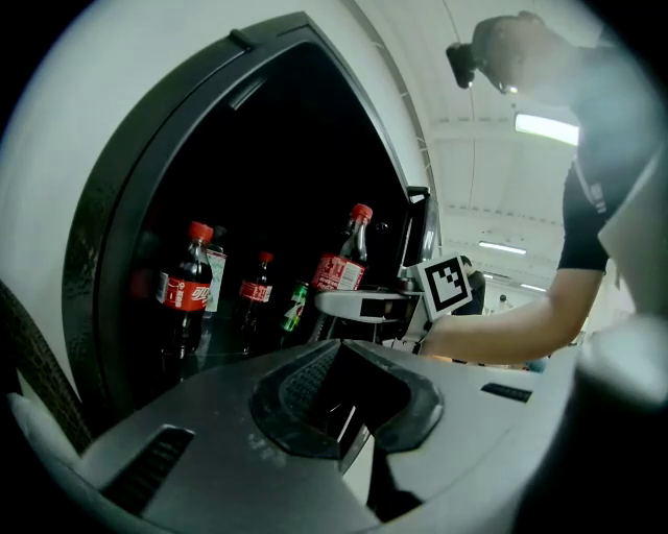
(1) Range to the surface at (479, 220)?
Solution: approximately 2.371 meters
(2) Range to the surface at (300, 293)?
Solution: approximately 0.330 meters
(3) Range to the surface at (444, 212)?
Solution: approximately 2.772 meters
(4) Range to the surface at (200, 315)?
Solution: approximately 0.140 meters
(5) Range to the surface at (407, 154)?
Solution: approximately 1.297 meters
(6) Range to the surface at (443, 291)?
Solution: approximately 0.160 meters
